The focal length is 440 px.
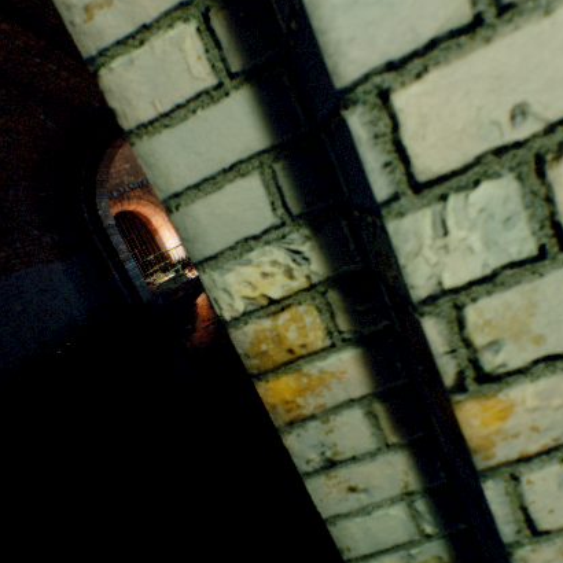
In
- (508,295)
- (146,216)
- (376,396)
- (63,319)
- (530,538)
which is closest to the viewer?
(508,295)

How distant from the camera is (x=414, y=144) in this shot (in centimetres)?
37

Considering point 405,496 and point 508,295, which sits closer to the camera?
point 508,295

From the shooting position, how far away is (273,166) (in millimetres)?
581

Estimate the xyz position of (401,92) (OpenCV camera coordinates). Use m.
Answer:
(0.09, -0.14, 0.36)

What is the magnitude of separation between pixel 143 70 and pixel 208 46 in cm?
8

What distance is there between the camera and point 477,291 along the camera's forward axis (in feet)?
1.30

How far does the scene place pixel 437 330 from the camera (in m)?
0.40

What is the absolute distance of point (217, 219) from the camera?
592mm

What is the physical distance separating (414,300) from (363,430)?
34 cm

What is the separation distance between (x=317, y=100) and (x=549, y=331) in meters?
0.30

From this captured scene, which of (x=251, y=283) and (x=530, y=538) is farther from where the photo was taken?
(x=251, y=283)

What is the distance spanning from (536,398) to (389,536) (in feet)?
1.39

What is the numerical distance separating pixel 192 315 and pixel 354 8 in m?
9.63

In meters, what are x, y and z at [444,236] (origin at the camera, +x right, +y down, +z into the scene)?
(0.13, -0.03, 0.38)

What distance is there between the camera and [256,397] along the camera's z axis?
357 cm

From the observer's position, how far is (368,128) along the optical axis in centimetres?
37

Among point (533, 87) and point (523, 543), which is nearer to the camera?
point (533, 87)

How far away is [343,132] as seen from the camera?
399 millimetres

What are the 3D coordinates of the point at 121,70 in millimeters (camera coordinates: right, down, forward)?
(-198, -256, 550)

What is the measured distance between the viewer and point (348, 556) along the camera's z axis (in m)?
0.71

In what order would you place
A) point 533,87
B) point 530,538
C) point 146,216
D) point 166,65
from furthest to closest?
point 146,216
point 166,65
point 530,538
point 533,87

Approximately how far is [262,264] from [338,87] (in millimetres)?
285
